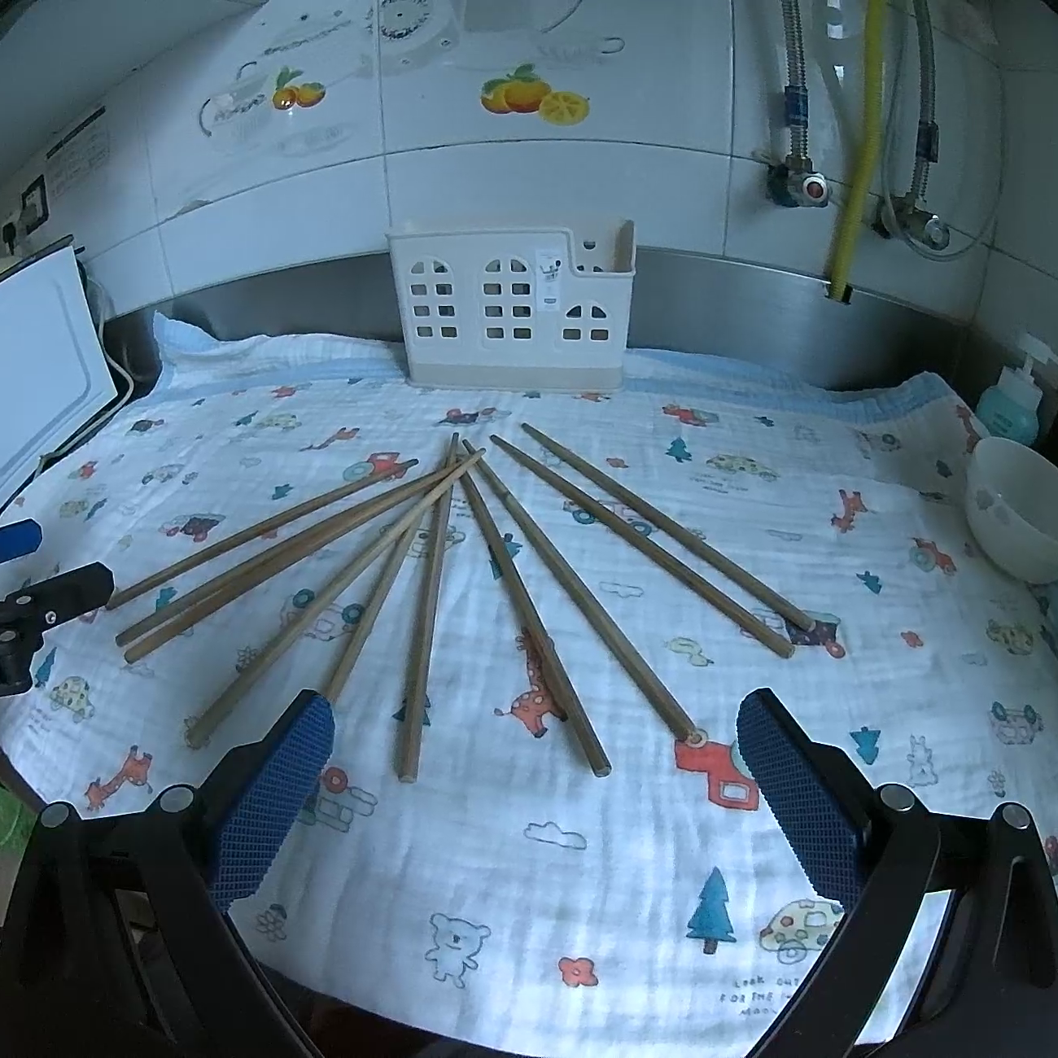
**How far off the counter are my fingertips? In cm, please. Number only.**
6.9

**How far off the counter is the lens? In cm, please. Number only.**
18.5

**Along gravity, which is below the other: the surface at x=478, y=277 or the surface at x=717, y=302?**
surface at x=717, y=302

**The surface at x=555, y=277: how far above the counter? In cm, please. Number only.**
10.0

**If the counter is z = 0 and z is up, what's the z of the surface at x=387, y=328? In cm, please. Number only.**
2.8

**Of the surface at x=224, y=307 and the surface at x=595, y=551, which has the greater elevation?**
surface at x=224, y=307

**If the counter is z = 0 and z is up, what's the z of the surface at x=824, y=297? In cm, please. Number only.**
9.3

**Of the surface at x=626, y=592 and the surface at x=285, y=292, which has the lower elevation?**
surface at x=626, y=592

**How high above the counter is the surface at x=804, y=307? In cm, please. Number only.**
7.7

